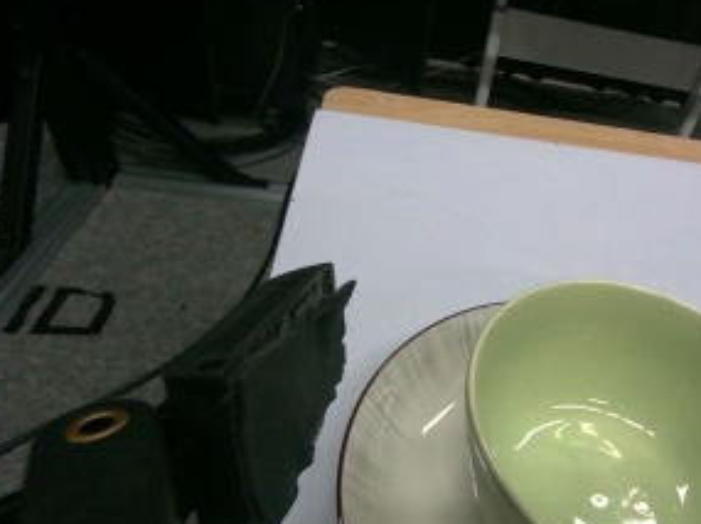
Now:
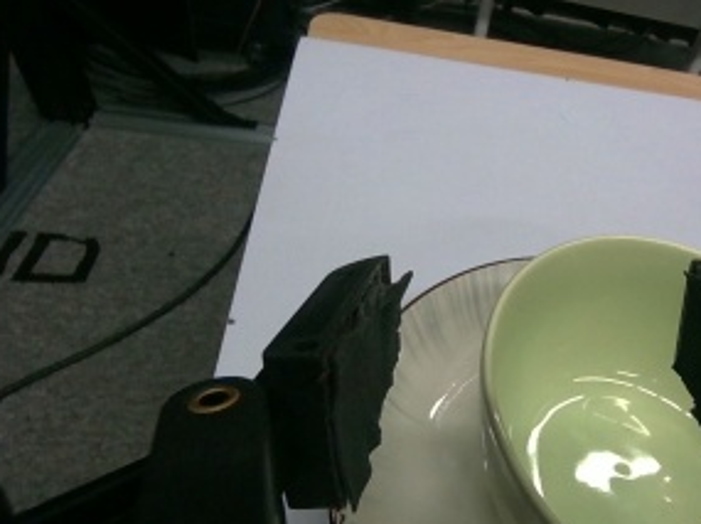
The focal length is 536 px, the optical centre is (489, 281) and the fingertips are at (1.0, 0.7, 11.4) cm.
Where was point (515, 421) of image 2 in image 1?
[498, 442]
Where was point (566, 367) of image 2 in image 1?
[546, 395]
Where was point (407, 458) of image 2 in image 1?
[402, 475]
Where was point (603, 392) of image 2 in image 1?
[580, 418]
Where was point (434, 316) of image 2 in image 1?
[430, 351]
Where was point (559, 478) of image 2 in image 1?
[539, 495]
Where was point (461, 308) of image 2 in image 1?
[454, 345]
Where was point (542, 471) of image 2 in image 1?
[524, 487]
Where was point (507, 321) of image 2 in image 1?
[490, 350]
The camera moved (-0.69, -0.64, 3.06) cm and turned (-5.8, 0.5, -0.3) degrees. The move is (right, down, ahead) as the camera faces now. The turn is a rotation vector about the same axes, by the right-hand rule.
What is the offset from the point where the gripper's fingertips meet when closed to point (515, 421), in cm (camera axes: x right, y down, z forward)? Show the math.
Match in image 1: (498, 442)
Lens distortion: small
With the camera's turn undone = (498, 442) rotated by (5.8, -0.5, 0.3) degrees = (492, 384)
Parallax in y = 384 − 421 = -37 px
Pixels from centre = 384 − 281 = 103 px
Depth = (focal length × move down − pixels from centre × move ahead) ÷ parallax = (536 × (-0.64) − 103 × 3.06) ÷ (-37) = (-343.04 − 315.18) ÷ (-37) = -658.22 ÷ (-37) = 17.8 cm
Right of the camera = (x − centre x) × depth ÷ focal length = (515 − 489) × 17.8 ÷ 536 = 0.9 cm
Down from the camera = (y − centre y) × depth ÷ focal length = (421 − 281) × 17.8 ÷ 536 = 4.6 cm
Offset = (right, down, depth) − fingertips = (0.9, 4.6, 17.8) − (1.0, 0.7, 11.4) = (-0.1, 3.9, 6.4) cm
Would closing now pinch that exact spot? no
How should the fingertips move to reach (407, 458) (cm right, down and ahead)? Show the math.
Match in image 1: (402, 475)
Lens distortion: small
With the camera's turn undone = (402, 475) rotated by (5.8, -0.5, 0.3) degrees = (399, 415)
Parallax in y = 415 − 458 = -43 px
Pixels from centre = 415 − 281 = 134 px
Depth = (focal length × move down − pixels from centre × move ahead) ÷ parallax = (536 × (-0.64) − 134 × 3.06) ÷ (-43) = (-343.04 − 410.04) ÷ (-43) = -753.08 ÷ (-43) = 17.5 cm
Right of the camera = (x − centre x) × depth ÷ focal length = (407 − 489) × 17.5 ÷ 536 = -2.7 cm
Down from the camera = (y − centre y) × depth ÷ focal length = (458 − 281) × 17.5 ÷ 536 = 5.8 cm
Offset = (right, down, depth) − fingertips = (-2.7, 5.8, 17.5) − (1.0, 0.7, 11.4) = (-3.7, 5.1, 6.1) cm
Would closing now pinch that exact spot? no
